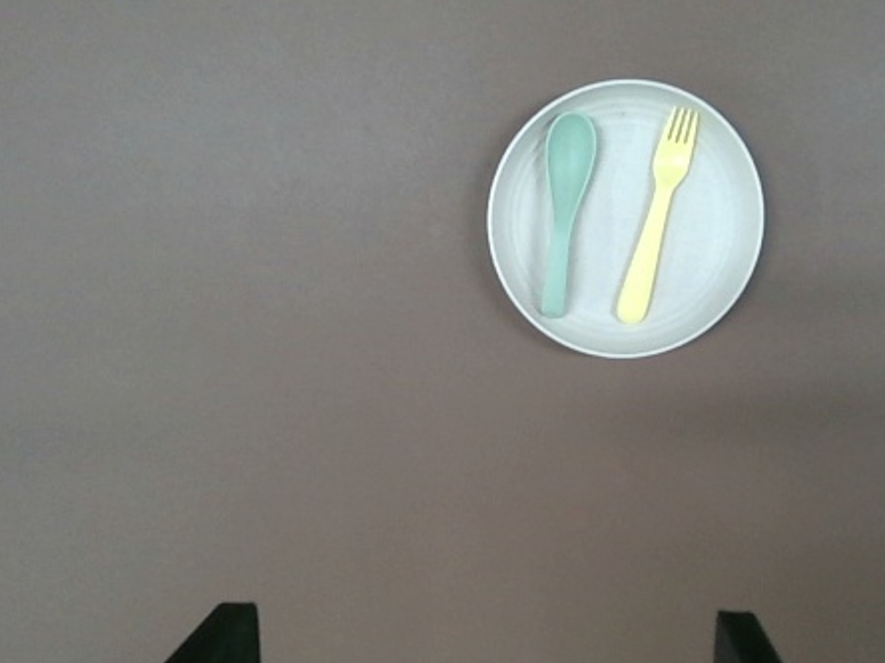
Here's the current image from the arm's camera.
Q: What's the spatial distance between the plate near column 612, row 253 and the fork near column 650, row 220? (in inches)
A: Approx. 1.5 inches
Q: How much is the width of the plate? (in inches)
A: Approx. 8.0 inches
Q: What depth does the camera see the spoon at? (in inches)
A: Approx. 22.5 inches
